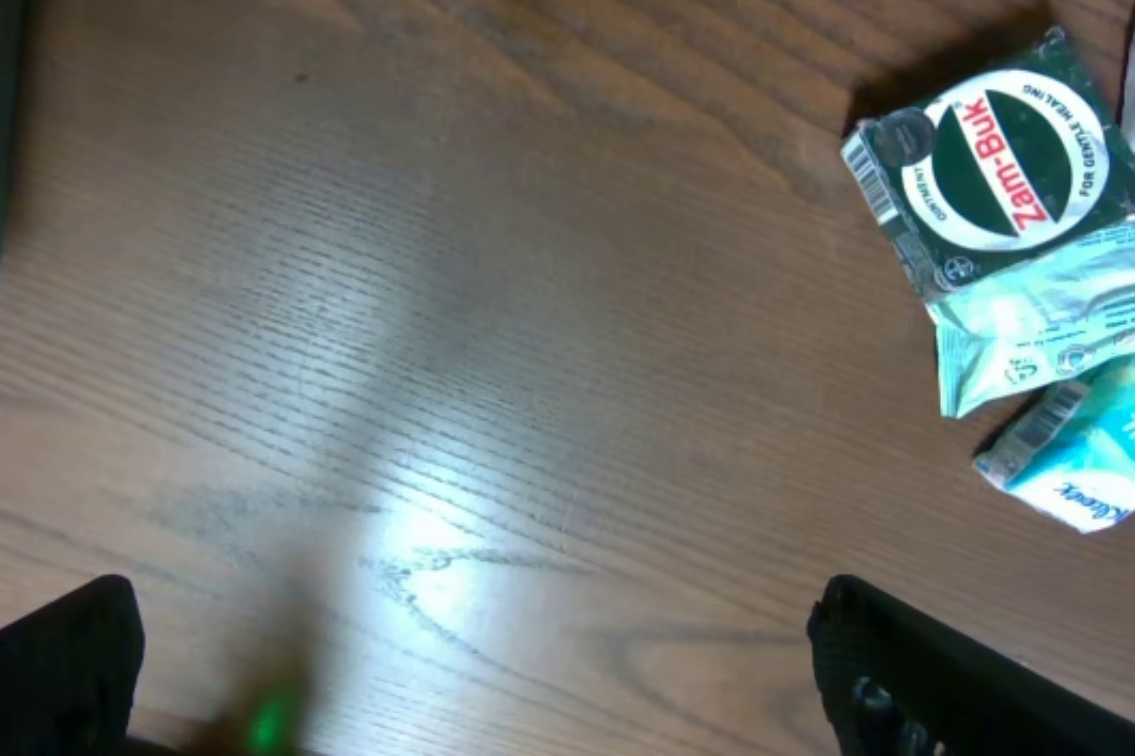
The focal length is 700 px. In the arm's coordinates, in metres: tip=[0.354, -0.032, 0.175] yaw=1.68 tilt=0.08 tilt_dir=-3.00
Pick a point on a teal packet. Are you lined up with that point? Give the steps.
Teal packet: pixel (1065, 460)
Spot straight below the gripper: (468, 287)
Offset right in the image ≈ 0.225 m
Offset up in the image ≈ -0.056 m
Image right, in the arm's axes = (cos(yaw), sin(yaw)) = (cos(1.68), sin(1.68)) = (-0.109, 0.994)
Image up, in the arm's axes = (-sin(yaw), cos(yaw)) = (-0.994, -0.109)
Move = offset right * image right + offset up * image up = 0.225 * (-0.109, 0.994) + (-0.056) * (-0.994, -0.109) = (0.031, 0.230) m
New position = tip + move = (0.354, -0.032) + (0.031, 0.230) = (0.385, 0.198) m
Length of the move = sqrt(0.031^2 + 0.230^2) = 0.232 m
Lined up (within 0.02 m)? 0.232 >= 0.02, so no
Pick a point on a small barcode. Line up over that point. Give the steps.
Small barcode: pixel (860, 161)
Spot straight below the gripper: (468, 287)
Offset right in the image ≈ 0.130 m
Offset up in the image ≈ 0.049 m
Image right, in the arm's axes = (cos(yaw), sin(yaw)) = (cos(1.68), sin(1.68)) = (-0.109, 0.994)
Image up, in the arm's axes = (-sin(yaw), cos(yaw)) = (-0.994, -0.109)
Move = offset right * image right + offset up * image up = 0.130 * (-0.109, 0.994) + 0.049 * (-0.994, -0.109) = (-0.063, 0.124) m
New position = tip + move = (0.354, -0.032) + (-0.063, 0.124) = (0.291, 0.092) m
Length of the move = sqrt((-0.063)^2 + 0.124^2) = 0.139 m
Lined up already (within 0.02 m)? 0.139 >= 0.02, so no
